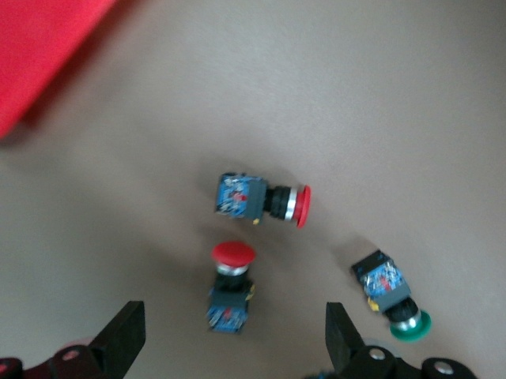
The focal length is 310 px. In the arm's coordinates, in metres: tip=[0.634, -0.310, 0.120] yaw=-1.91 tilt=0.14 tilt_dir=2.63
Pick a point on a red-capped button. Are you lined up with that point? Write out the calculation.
Red-capped button: at (232, 253)
Going straight down, the gripper lands at: (247, 228)
Error right in the picture ~ -0.013 m
Error up in the picture ~ -0.016 m
Picture right, in the arm's axes = (cos(yaw), sin(yaw)) = (cos(-1.91), sin(-1.91)) = (-0.333, -0.943)
Picture up, in the arm's axes = (-sin(yaw), cos(yaw)) = (0.943, -0.333)
Move = error right * picture right + error up * picture up = -0.013 * (-0.333, -0.943) + (-0.016) * (0.943, -0.333) = (-0.011, 0.018) m
New position = tip + move = (0.634, -0.310) + (-0.011, 0.018) = (0.623, -0.292) m
Distance to move = sqrt((-0.011)**2 + 0.018**2) = 0.021 m
Lined up (within 0.02 m)? 0.021 >= 0.02, so no
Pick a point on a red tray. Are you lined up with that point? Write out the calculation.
Red tray: at (41, 31)
Going straight down, the gripper lands at: (247, 228)
Error right in the picture ~ -0.172 m
Error up in the picture ~ 0.177 m
Picture right, in the arm's axes = (cos(yaw), sin(yaw)) = (cos(-1.91), sin(-1.91)) = (-0.333, -0.943)
Picture up, in the arm's axes = (-sin(yaw), cos(yaw)) = (0.943, -0.333)
Move = error right * picture right + error up * picture up = -0.172 * (-0.333, -0.943) + 0.177 * (0.943, -0.333) = (0.224, 0.103) m
New position = tip + move = (0.634, -0.310) + (0.224, 0.103) = (0.858, -0.207) m
Distance to move = sqrt(0.224**2 + 0.103**2) = 0.247 m
Lined up (within 0.02 m)? 0.247 >= 0.02, so no
